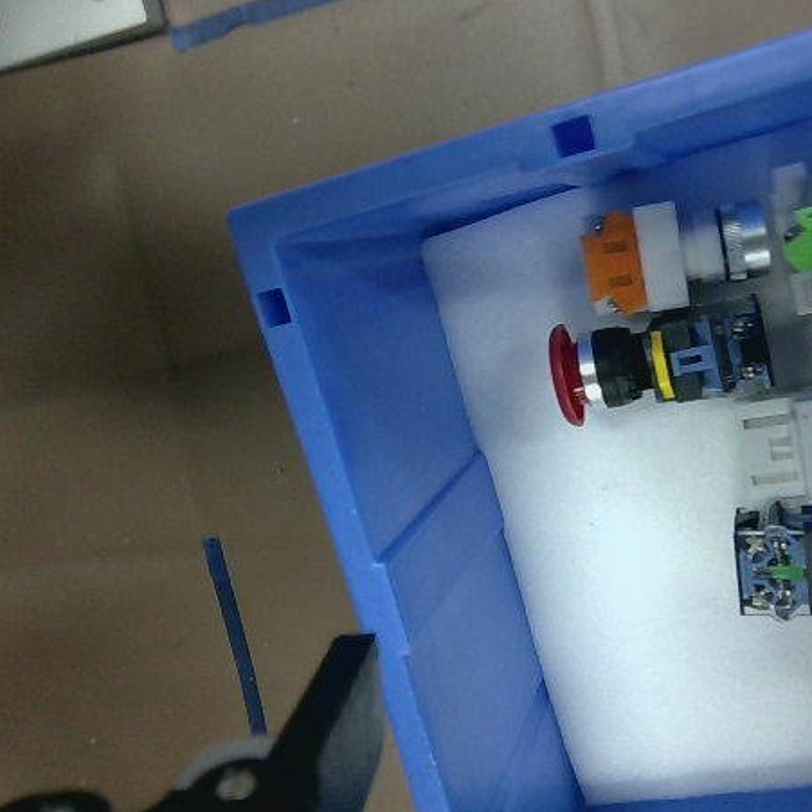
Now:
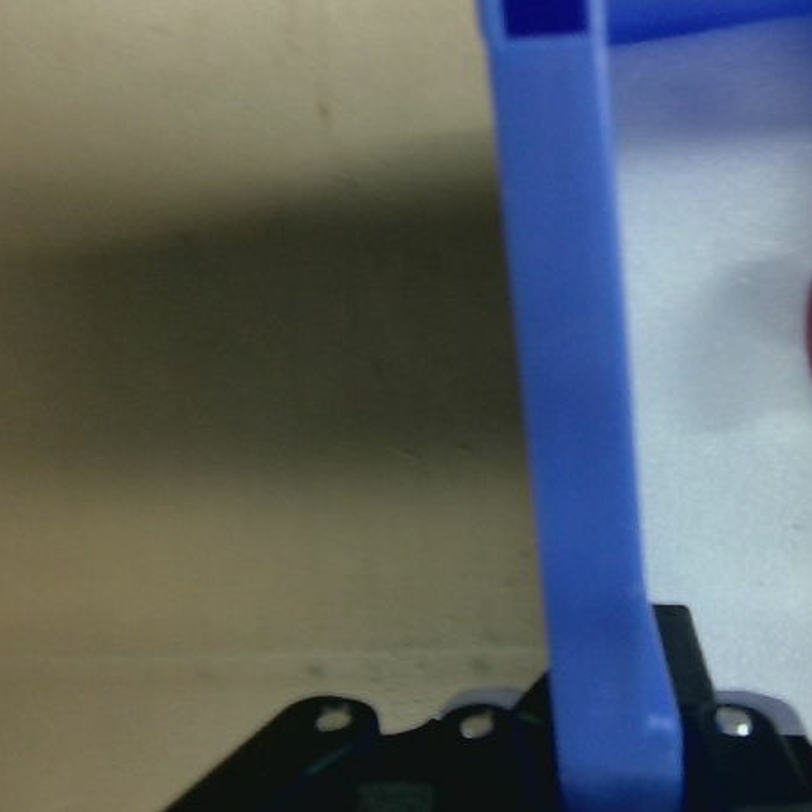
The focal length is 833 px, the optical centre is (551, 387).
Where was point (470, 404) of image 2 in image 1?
out of view
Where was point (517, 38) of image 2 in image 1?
moved
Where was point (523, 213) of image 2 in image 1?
moved
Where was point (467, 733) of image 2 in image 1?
on the gripper
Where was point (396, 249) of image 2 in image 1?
out of view
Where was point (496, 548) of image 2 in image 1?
out of view
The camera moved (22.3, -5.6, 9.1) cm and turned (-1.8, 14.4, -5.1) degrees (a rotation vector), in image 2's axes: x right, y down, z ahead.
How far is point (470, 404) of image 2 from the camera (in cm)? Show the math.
In image 1: out of view, so can't triangulate
Depth by eye ~ 24.4 cm
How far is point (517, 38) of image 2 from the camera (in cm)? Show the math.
In image 1: it moved, so can't triangulate
Depth by eye ~ 7.5 cm
